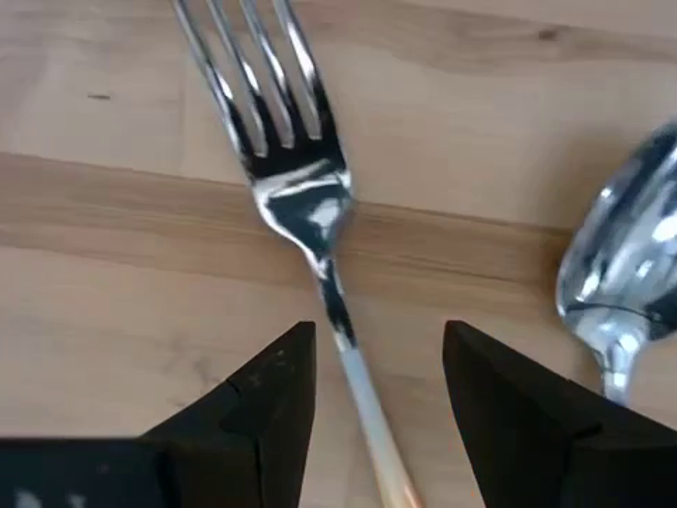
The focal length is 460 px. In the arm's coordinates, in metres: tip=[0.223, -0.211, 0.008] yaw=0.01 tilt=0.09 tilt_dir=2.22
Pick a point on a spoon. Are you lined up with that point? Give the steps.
Spoon: at (660, 251)
Going straight down, the gripper lands at: (379, 298)
Offset right in the picture ≈ 0.070 m
Offset up in the picture ≈ 0.018 m
Picture right, in the arm's axes = (cos(yaw), sin(yaw)) = (cos(0.01), sin(0.01)) = (1.000, 0.010)
Picture up, in the arm's axes = (-sin(yaw), cos(yaw)) = (-0.010, 1.000)
Move = offset right * picture right + offset up * picture up = 0.070 * (1.000, 0.010) + 0.018 * (-0.010, 1.000) = (0.070, 0.019) m
New position = tip + move = (0.223, -0.211) + (0.070, 0.019) = (0.293, -0.192) m
Length of the move = sqrt(0.070^2 + 0.019^2) = 0.073 m
Lined up (within 0.02 m)? 0.073 >= 0.02, so no
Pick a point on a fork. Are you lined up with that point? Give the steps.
Fork: at (296, 167)
Going straight down, the gripper lands at: (379, 298)
Offset right in the picture ≈ -0.023 m
Offset up in the picture ≈ 0.039 m
Picture right, in the arm's axes = (cos(yaw), sin(yaw)) = (cos(0.01), sin(0.01)) = (1.000, 0.010)
Picture up, in the arm's axes = (-sin(yaw), cos(yaw)) = (-0.010, 1.000)
Move = offset right * picture right + offset up * picture up = -0.023 * (1.000, 0.010) + 0.039 * (-0.010, 1.000) = (-0.023, 0.039) m
New position = tip + move = (0.223, -0.211) + (-0.023, 0.039) = (0.200, -0.172) m
Length of the move = sqrt((-0.023)^2 + 0.039^2) = 0.045 m
Lined up (within 0.02 m)? 0.045 >= 0.02, so no
